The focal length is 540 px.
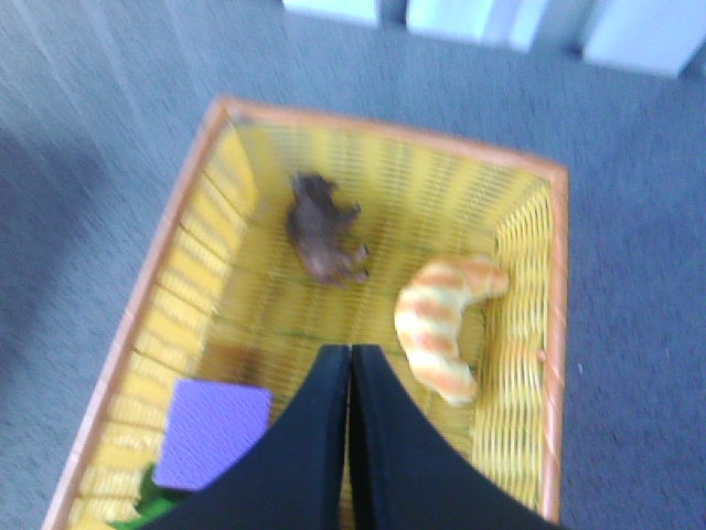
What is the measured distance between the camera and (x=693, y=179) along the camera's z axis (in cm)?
50.7

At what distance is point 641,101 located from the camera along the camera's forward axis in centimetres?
54.0

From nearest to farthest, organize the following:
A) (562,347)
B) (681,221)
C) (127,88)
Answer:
1. (562,347)
2. (681,221)
3. (127,88)

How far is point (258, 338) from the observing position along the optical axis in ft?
1.381

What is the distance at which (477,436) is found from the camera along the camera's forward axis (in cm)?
39.4

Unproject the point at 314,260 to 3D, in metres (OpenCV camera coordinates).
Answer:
(-0.027, 0.006, 0.423)

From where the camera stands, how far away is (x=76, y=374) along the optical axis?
416 mm

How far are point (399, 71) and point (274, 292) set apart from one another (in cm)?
26.7

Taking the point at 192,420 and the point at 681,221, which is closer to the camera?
the point at 192,420

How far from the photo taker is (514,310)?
40.9 cm

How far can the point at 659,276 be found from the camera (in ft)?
1.530

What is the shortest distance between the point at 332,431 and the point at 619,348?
0.425 m

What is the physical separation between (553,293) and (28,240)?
423 mm

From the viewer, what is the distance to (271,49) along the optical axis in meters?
0.558

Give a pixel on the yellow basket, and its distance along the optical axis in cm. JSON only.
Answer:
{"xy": [199, 232], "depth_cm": 40.7}

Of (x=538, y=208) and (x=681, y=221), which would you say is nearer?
(x=538, y=208)

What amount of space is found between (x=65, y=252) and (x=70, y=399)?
0.411ft

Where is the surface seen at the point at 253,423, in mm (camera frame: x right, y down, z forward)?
(-60, 107, 341)
